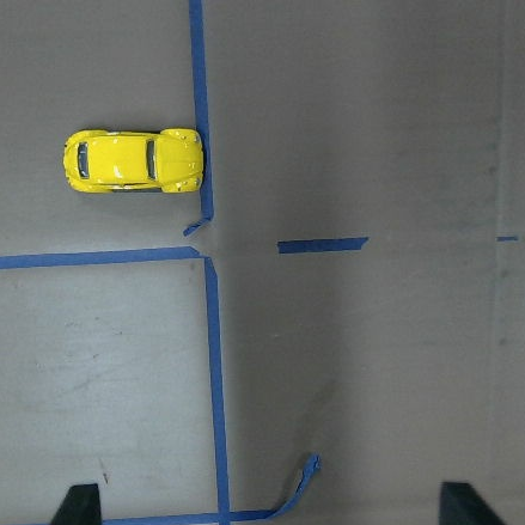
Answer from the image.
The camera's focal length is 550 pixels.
Query: From the wrist camera, does the car at (103,162) show up left or right of the gripper?
A. right B. left
Result: B
Query: Does the robot need to move its hand up or down, as its camera sees things, to point at the car at (103,162)?
A. down B. up
Result: B
Query: How far is it, along the gripper's heading, from the fingertips to the car at (103,162)?
A. 10.3 inches B. 15.5 inches
Result: A
